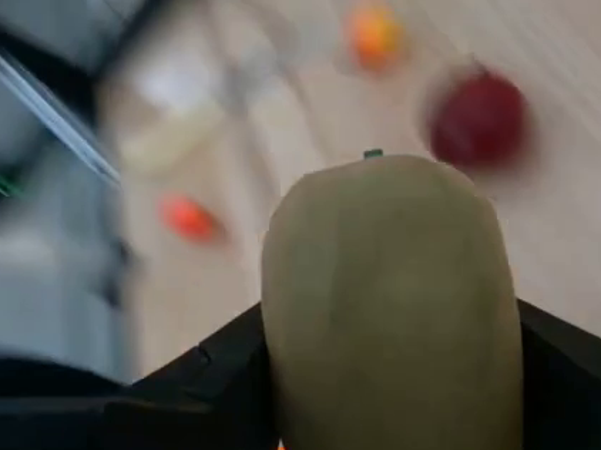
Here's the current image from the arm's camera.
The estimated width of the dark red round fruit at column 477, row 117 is 1.5 in.
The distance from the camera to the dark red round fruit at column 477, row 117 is 7.7 in.
